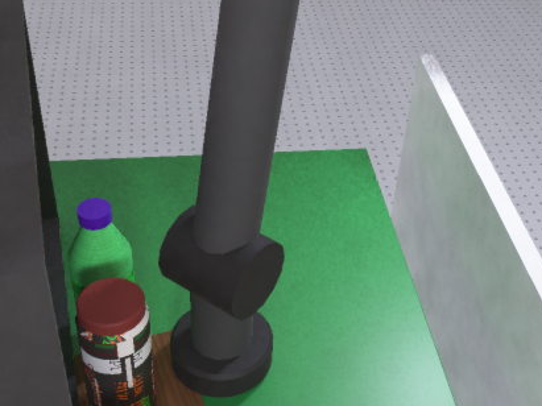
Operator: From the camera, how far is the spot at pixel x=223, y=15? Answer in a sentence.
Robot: In this image, the depth of the spot at pixel x=223, y=15 is roughly 63.1 centimetres.
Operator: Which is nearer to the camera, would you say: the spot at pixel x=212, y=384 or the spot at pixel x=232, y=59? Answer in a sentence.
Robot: Between the spot at pixel x=212, y=384 and the spot at pixel x=232, y=59, the one closer to the camera is the spot at pixel x=232, y=59.
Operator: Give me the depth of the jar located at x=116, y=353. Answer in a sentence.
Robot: The distance between the lens and the jar located at x=116, y=353 is 71.0 centimetres.
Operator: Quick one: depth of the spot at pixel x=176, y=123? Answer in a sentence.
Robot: Relative to the camera, the spot at pixel x=176, y=123 sits at a depth of 229.3 centimetres.
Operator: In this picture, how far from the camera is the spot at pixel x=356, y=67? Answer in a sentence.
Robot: Looking through the camera, the spot at pixel x=356, y=67 is about 256.2 centimetres away.
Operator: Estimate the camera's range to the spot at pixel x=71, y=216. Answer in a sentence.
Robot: The range from the camera to the spot at pixel x=71, y=216 is 101.9 centimetres.
